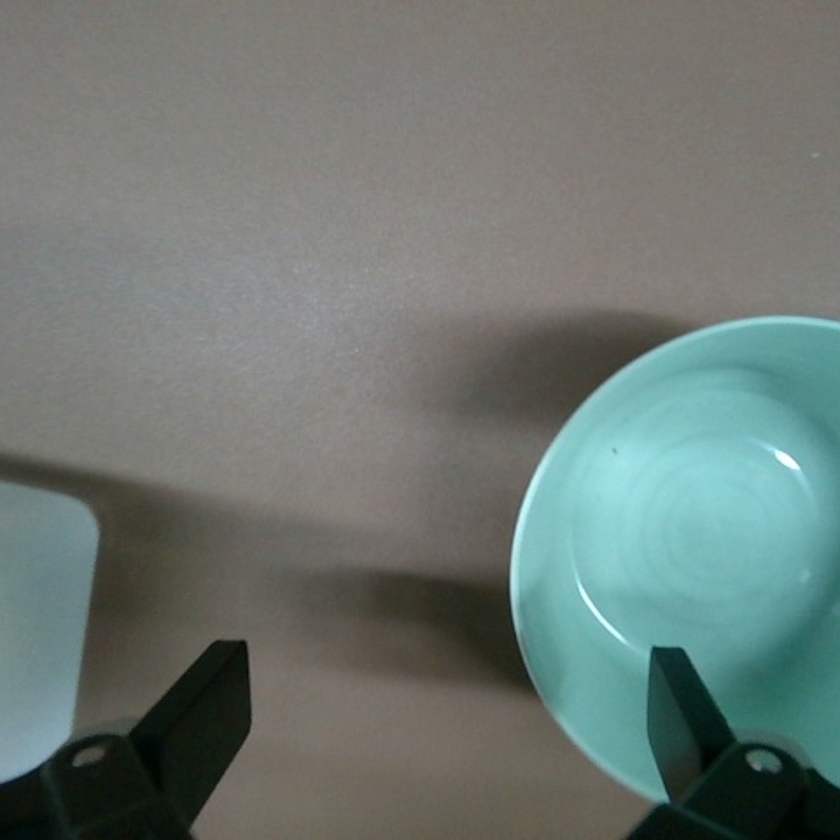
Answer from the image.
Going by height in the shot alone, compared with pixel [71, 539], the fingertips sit lower.
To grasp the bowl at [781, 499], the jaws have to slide right.
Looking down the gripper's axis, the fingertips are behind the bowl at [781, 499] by 3.5 cm.
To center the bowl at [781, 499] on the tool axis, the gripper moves 9.4 cm to the right and 3.8 cm up.
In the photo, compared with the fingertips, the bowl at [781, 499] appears higher.
